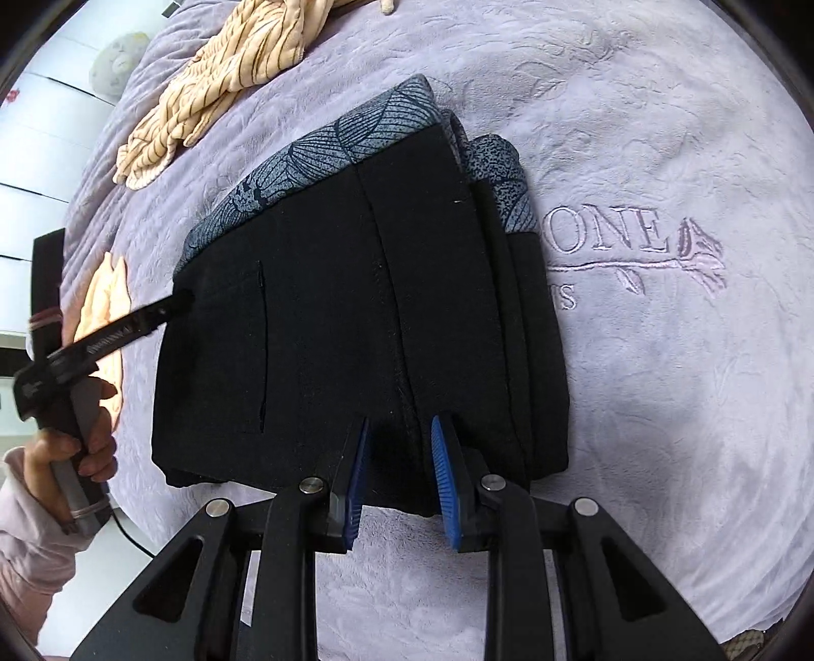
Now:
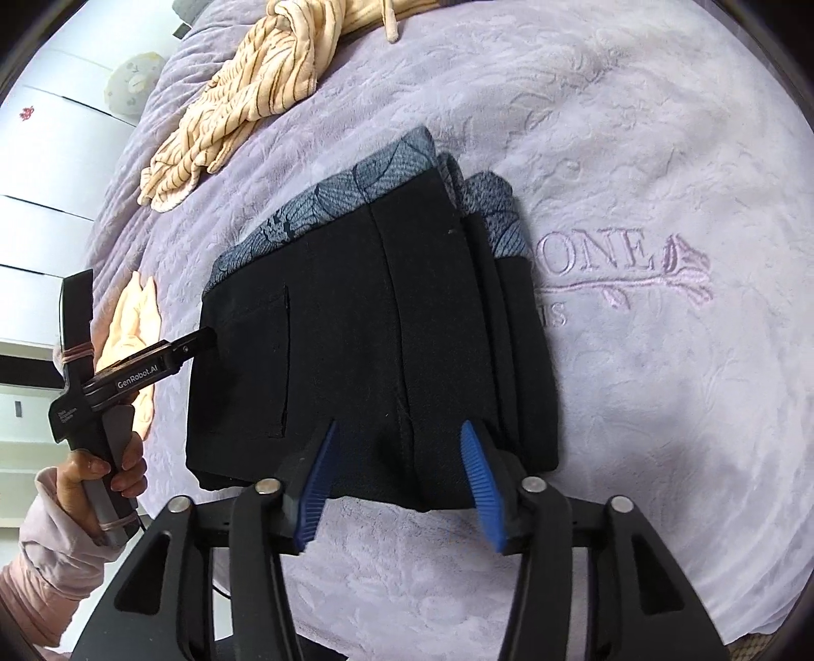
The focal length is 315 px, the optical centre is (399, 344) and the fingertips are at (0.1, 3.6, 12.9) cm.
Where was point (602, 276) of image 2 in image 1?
[615, 256]
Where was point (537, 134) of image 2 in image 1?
[544, 103]
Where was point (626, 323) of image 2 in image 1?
[641, 308]
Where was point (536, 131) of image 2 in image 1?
[542, 100]
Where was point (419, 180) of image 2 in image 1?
[419, 138]
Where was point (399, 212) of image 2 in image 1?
[392, 175]
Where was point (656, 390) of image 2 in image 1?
[670, 383]
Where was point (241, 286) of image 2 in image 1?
[212, 263]
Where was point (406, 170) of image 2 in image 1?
[402, 126]
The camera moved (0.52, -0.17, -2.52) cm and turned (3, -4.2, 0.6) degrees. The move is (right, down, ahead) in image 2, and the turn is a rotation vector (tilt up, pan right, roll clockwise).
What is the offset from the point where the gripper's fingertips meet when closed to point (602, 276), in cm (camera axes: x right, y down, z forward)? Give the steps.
Match in image 1: (615, 256)
Lens distortion: too large to triangulate
Depth by eye ≈ 15.1 cm
Right of the camera ≈ 11.7 cm
Down from the camera ≈ -3.9 cm
From the fingertips = (right, down, depth) − fingertips = (11.7, -3.9, 15.1) − (0.1, 3.6, 12.9) = (11.6, -7.5, 2.2) cm
If I closed now, would that point be between the fingertips? no
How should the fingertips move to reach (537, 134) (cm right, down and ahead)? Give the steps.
Match in image 1: (544, 103)
Lens distortion: too large to triangulate
Depth by eye ≈ 16.5 cm
Right of the camera ≈ 9.5 cm
Down from the camera ≈ -14.5 cm
From the fingertips = (right, down, depth) − fingertips = (9.5, -14.5, 16.5) − (0.1, 3.6, 12.9) = (9.4, -18.1, 3.6) cm
If I closed now, would that point be between the fingertips? no
